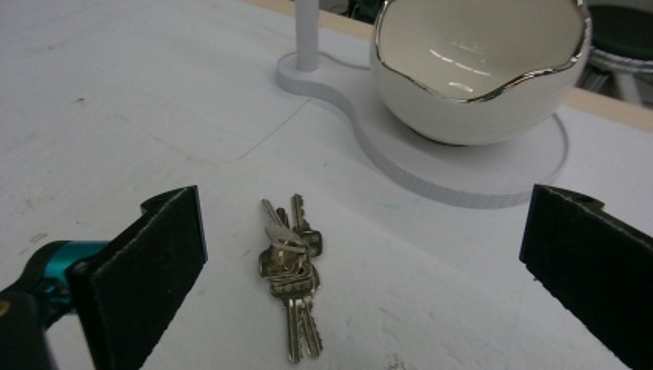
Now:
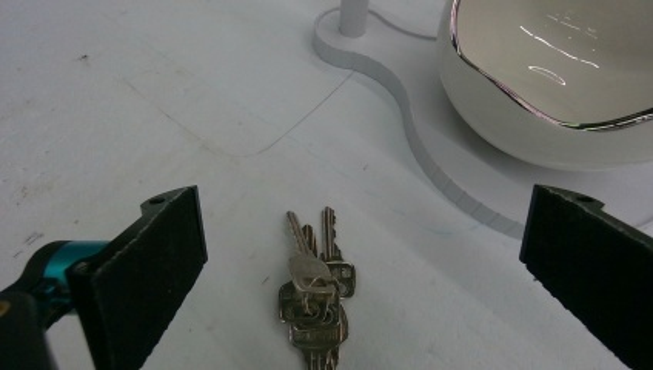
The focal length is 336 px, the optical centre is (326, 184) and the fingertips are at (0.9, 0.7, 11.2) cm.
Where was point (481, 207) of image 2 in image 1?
[419, 181]
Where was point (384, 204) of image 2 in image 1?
[343, 189]
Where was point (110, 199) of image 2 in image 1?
[107, 204]
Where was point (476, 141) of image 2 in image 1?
[413, 136]
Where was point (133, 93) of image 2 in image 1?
[125, 123]
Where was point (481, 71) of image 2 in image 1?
[399, 72]
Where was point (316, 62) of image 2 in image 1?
[280, 92]
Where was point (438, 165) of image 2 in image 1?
[382, 154]
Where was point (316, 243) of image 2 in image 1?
[288, 220]
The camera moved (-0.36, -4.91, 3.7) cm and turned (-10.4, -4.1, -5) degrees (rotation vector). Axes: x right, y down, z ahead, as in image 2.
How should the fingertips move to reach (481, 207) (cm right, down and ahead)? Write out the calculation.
In image 1: (419, 181)
Lens distortion: small
With the camera's turn undone = (419, 181) rotated by (10.4, 4.1, 5) degrees = (450, 128)
Disparity in y = 128 - 207 = -79 px
Pixels from centre = 128 - 184 = -56 px
Depth = (focal length * move down - pixels from centre * move ahead) / disparity = (336 * (-4.91) - (-56) * 3.7) / (-79) = (-1649.76 - (-207.2)) / (-79) = -1442.56 / (-79) = 18.3 cm
Right of the camera = (x - centre x) * depth / focal length = (481 - 326) * 18.3 / 336 = 8.4 cm
Down from the camera = (y - centre y) * depth / focal length = (207 - 184) * 18.3 / 336 = 1.3 cm
Offset = (right, down, depth) - fingertips = (8.4, 1.3, 18.3) - (0.9, 0.7, 11.2) = (7.5, 0.6, 7.1) cm
If I closed now, would that point be between the fingertips? no
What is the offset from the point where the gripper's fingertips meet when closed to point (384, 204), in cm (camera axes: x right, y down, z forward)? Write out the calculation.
In image 1: (343, 189)
Lens distortion: small
With the camera's turn undone = (343, 189) rotated by (10.4, 4.1, 5) degrees = (370, 130)
Disparity in y = 130 - 204 = -74 px
Pixels from centre = 130 - 184 = -54 px
Depth = (focal length * move down - pixels from centre * move ahead) / disparity = (336 * (-4.91) - (-54) * 3.7) / (-74) = (-1649.76 - (-199.8)) / (-74) = -1449.96 / (-74) = 19.6 cm
Right of the camera = (x - centre x) * depth / focal length = (384 - 326) * 19.6 / 336 = 3.4 cm
Down from the camera = (y - centre y) * depth / focal length = (204 - 184) * 19.6 / 336 = 1.2 cm
Offset = (right, down, depth) - fingertips = (3.4, 1.2, 19.6) - (0.9, 0.7, 11.2) = (2.5, 0.5, 8.4) cm
If I closed now, would that point be between the fingertips? no
